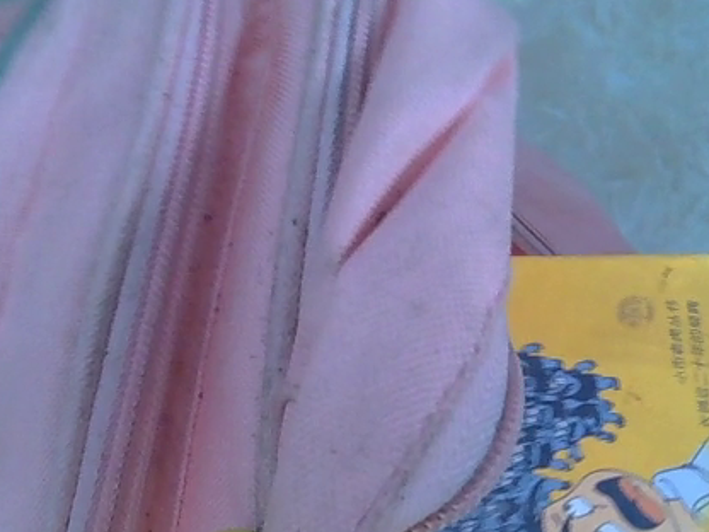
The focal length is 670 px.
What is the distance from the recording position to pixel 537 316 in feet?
0.715

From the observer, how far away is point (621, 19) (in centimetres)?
48.9

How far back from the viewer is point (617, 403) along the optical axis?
204 mm

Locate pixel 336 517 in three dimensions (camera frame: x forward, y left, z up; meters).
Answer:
(0.072, 0.002, -0.028)

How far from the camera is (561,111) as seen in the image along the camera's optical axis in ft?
1.526

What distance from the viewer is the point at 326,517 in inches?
2.84

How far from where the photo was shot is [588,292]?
21.5cm

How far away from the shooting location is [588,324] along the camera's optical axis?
21.2 centimetres

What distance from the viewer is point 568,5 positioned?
19.09 inches

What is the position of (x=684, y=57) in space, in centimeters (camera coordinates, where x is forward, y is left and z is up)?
(48.9, -21.9, 13.9)

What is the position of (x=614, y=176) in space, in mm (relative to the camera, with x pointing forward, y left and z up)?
(459, -166, 57)

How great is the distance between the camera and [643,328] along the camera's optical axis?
20.7 cm
